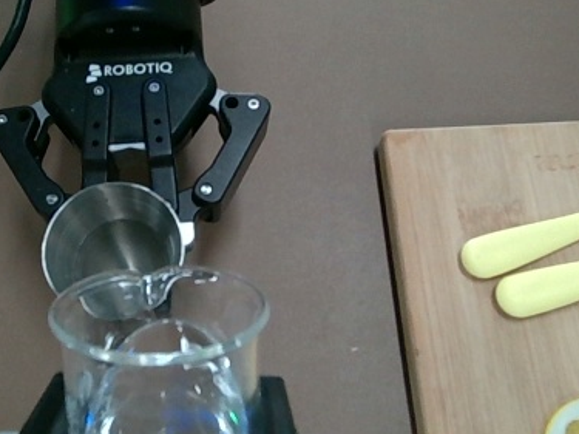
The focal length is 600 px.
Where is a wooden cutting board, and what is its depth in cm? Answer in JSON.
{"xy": [454, 329], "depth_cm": 30.5}
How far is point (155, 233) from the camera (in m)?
0.229
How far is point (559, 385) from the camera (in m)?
0.292
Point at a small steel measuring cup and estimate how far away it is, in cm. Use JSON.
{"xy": [116, 249], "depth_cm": 22.8}
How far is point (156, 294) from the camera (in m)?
0.155
